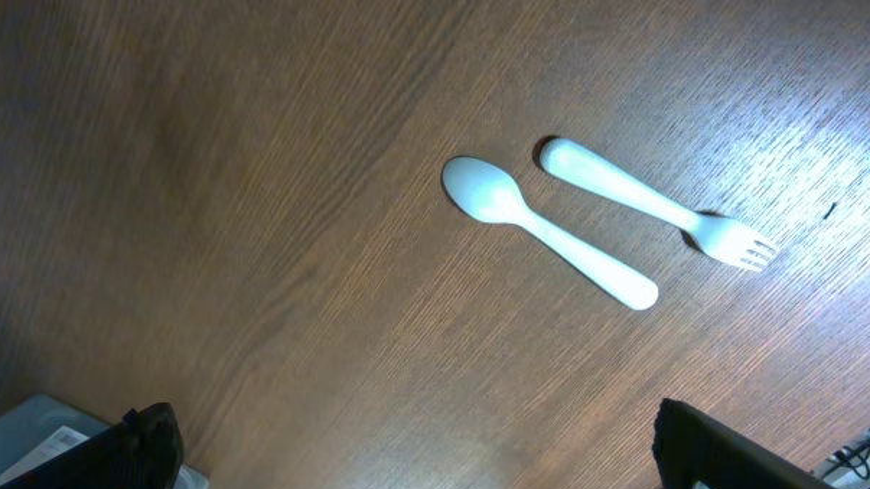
[request] In the approach direction, what's the distance between the fingertips and the spoon at (482, 188)?
[1] 13 in [2] 8 in [3] 5 in [4] 20 in
[reply] [2]
[request] Which way should I jog the tool to line it up with the spoon at (482, 188), left or right?
[1] right [2] left
[reply] [1]
[request] The fork at (732, 243) on the left side of the tool?
[1] No [2] Yes
[reply] [1]
[request] What is the projected distance from the fingertips to the fork at (732, 243) along the approach direction?
[1] 7 in [2] 11 in
[reply] [1]
